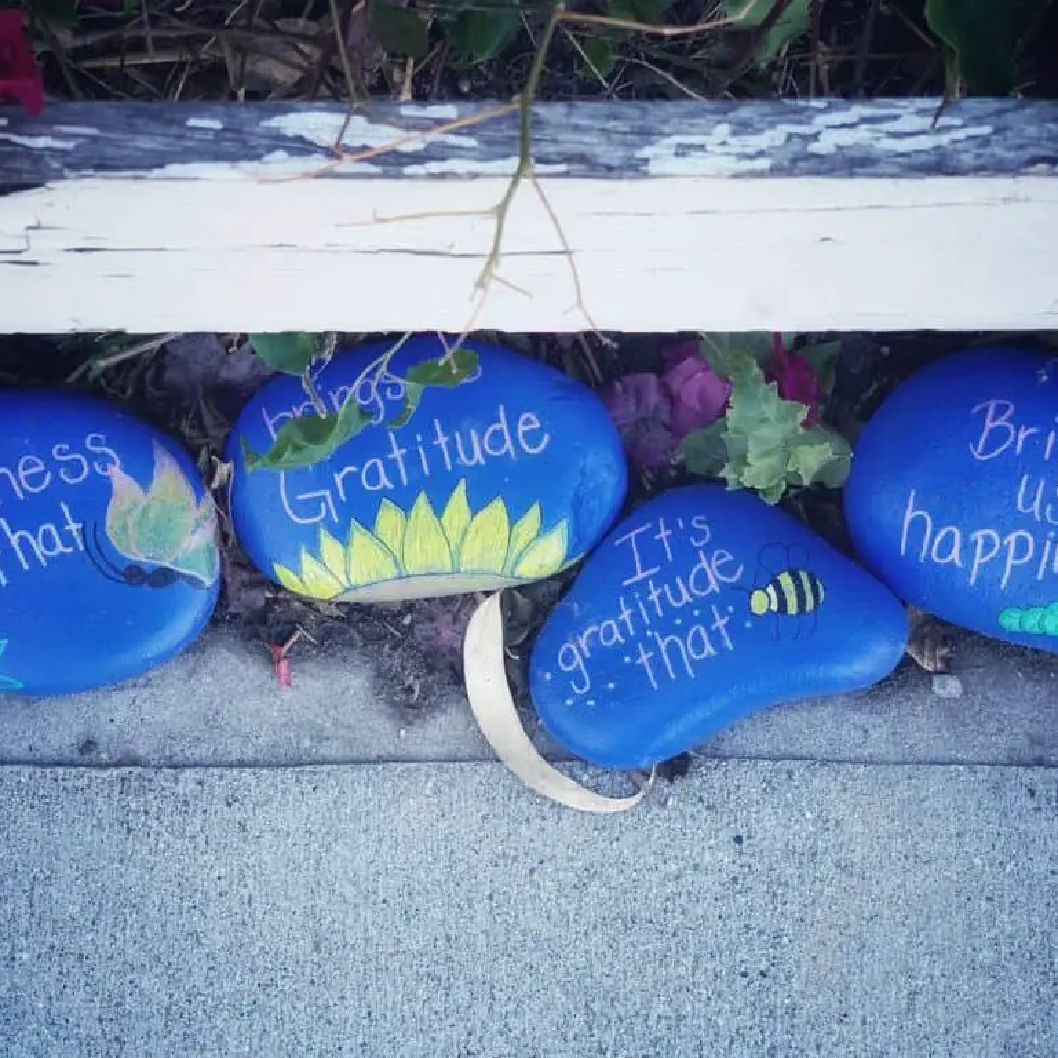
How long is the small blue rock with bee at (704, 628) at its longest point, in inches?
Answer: 5.0 in
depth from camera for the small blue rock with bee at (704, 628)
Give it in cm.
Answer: 64.5 cm
